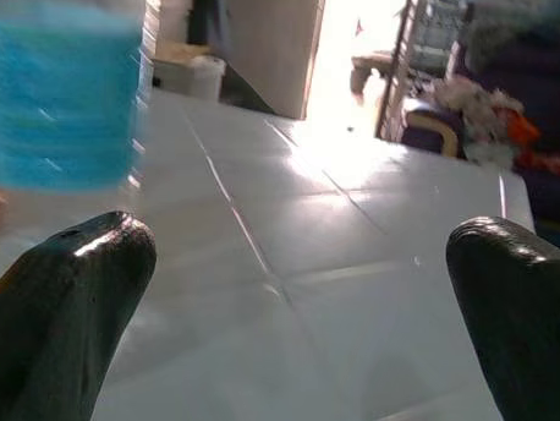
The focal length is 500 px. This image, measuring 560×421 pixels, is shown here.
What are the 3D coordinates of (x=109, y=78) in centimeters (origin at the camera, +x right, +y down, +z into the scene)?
(-5.6, -4.3, 15.7)

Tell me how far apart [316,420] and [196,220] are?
0.624 feet

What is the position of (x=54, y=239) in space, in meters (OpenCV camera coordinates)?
(-0.036, 0.005, 0.076)

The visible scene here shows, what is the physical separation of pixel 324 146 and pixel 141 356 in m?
0.40

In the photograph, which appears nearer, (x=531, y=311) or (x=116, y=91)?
(x=531, y=311)

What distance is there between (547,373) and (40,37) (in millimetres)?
147

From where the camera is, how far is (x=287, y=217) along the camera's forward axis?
0.38m

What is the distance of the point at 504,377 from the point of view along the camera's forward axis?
0.08m

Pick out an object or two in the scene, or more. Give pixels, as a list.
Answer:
- water bottle (45, 92)

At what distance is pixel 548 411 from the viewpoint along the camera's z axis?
0.07 metres

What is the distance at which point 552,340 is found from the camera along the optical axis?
0.230ft

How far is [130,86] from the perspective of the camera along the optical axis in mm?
165

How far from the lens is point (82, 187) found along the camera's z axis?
0.17m

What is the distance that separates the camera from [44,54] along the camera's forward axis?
142 mm

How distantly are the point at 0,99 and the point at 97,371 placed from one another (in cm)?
10.7

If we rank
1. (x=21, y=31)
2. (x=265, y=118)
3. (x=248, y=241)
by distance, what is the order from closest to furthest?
(x=21, y=31) < (x=248, y=241) < (x=265, y=118)

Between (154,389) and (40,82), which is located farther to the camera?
(154,389)

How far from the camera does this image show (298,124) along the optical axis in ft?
2.13
